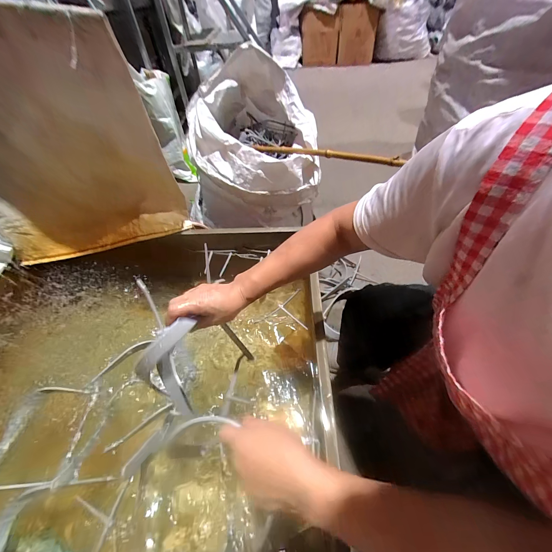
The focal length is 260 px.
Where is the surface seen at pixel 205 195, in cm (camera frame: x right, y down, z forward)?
(-24.1, -27.2, 86.9)

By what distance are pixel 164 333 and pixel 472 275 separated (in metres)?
0.389

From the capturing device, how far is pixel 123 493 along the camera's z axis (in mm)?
426

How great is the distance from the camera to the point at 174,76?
1724mm

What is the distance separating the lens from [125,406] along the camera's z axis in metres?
0.529

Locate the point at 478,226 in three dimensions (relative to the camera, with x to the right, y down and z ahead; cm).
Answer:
(16.0, -3.9, 20.3)

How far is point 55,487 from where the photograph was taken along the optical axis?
1.419 ft

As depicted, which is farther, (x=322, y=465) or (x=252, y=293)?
(x=252, y=293)

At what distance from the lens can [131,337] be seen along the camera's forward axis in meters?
0.623

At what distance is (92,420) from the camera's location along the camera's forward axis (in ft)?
1.685

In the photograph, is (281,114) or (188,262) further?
(281,114)

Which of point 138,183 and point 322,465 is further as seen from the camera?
point 138,183

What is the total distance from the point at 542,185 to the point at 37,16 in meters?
0.733

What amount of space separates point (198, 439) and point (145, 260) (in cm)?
53.8

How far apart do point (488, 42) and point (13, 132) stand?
4.457ft

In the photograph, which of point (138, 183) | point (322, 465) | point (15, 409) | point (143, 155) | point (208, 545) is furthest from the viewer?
point (138, 183)

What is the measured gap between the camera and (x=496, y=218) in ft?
0.625

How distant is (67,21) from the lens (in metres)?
0.424

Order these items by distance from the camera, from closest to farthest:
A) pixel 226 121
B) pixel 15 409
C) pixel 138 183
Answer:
pixel 15 409 → pixel 138 183 → pixel 226 121

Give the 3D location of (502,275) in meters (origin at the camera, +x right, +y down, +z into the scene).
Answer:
(0.178, 0.000, 0.201)

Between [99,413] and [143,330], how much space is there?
0.187 metres

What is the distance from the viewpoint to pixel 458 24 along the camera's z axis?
2.924ft

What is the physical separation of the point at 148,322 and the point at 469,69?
1.358 meters
